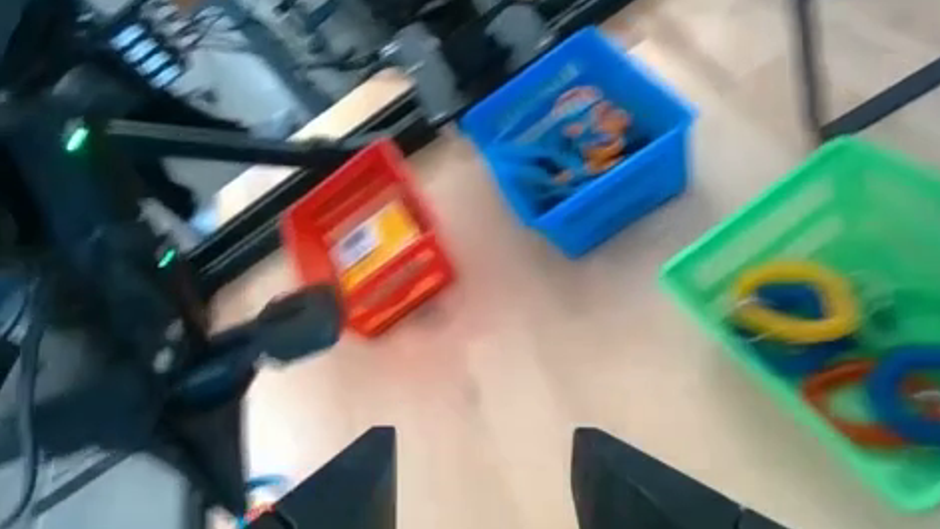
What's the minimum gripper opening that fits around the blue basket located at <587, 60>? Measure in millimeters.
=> Approximately 114 mm.
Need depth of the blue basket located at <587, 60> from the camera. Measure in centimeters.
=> It's roughly 47.8 cm from the lens.
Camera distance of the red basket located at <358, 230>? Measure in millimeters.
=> Its depth is about 564 mm.
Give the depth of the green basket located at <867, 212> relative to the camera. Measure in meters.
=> It's roughly 0.320 m from the lens.
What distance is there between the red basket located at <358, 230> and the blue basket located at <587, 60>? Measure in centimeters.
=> It comes to 22.8 cm.
